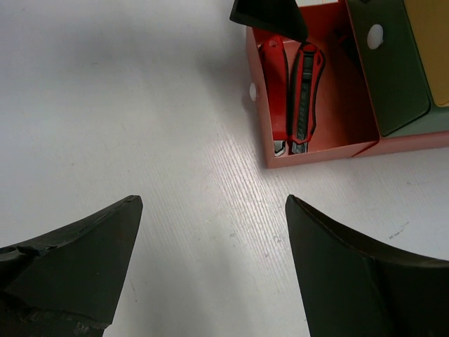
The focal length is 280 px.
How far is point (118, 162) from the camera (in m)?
0.35
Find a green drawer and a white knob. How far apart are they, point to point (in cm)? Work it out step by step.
Green drawer: pixel (396, 81), depth ≈ 24.1 cm
White knob: pixel (374, 38), depth ≈ 25.6 cm
Difference across the image ≈ 4.6 cm
Depth difference = 25.6 − 24.1 = 1.5 cm
Total distance = √(difference across the image² + depth difference²) = √(4.6² + 1.5²) = 4.8 cm
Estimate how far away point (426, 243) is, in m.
0.33
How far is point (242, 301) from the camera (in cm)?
31.2
